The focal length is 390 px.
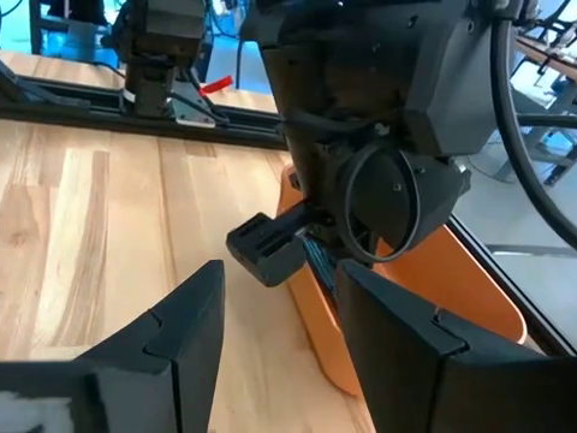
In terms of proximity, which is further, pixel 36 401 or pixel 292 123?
pixel 292 123

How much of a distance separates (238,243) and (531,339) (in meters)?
0.337

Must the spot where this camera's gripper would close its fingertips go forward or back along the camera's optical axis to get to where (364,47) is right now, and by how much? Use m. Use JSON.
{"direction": "forward", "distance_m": 0.069}

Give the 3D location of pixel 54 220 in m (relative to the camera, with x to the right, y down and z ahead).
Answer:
(-0.200, 0.004, 0.318)

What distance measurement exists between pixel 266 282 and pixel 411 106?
135mm

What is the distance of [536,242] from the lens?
2.593 metres

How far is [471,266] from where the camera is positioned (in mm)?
334

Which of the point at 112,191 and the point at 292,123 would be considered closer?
the point at 292,123

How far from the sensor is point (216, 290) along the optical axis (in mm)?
86

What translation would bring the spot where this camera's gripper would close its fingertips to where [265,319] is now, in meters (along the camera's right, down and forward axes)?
(-0.020, 0.065, 0.209)

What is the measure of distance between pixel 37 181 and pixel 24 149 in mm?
53

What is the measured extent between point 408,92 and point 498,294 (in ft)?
0.702

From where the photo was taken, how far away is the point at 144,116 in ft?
1.503

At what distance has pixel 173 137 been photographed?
48.1 centimetres

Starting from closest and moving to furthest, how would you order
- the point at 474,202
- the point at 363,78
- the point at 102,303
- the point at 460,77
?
the point at 460,77
the point at 363,78
the point at 102,303
the point at 474,202

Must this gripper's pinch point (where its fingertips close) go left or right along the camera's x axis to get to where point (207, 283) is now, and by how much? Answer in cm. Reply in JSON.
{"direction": "left", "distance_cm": 1.9}

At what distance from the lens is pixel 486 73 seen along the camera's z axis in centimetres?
17.1

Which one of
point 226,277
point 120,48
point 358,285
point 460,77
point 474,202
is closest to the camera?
point 358,285

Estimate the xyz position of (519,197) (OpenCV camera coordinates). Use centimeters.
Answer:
(172.2, -13.9, 307.7)

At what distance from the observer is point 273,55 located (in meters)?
0.216

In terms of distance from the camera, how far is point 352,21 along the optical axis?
185mm

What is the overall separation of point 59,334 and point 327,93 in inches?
8.98

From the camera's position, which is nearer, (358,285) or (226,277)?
(358,285)

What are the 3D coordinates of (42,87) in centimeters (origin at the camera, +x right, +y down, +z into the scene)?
(-29.2, -15.4, 43.9)

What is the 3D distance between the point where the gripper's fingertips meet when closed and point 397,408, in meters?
0.043

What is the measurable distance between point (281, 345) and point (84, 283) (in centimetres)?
15.8

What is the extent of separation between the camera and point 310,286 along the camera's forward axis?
0.303 meters
